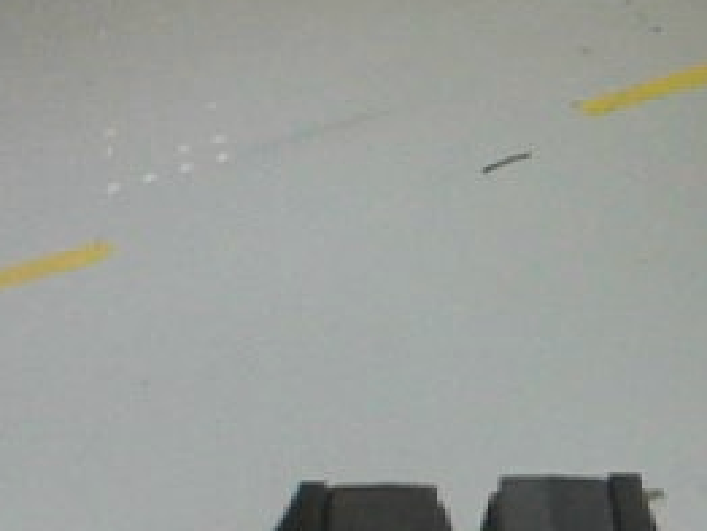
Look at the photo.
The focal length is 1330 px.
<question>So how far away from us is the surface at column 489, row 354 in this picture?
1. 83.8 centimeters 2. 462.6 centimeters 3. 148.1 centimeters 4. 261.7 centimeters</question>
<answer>3.</answer>
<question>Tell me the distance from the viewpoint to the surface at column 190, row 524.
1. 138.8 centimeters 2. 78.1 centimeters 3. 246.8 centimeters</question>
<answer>1.</answer>
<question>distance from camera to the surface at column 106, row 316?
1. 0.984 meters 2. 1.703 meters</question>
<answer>2.</answer>
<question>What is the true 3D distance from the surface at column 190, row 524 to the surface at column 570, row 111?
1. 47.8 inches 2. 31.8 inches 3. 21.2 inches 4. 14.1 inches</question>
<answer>2.</answer>
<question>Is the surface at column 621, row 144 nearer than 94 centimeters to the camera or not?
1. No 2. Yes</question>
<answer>1.</answer>
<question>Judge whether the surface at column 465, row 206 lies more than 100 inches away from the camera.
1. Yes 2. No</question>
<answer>2.</answer>
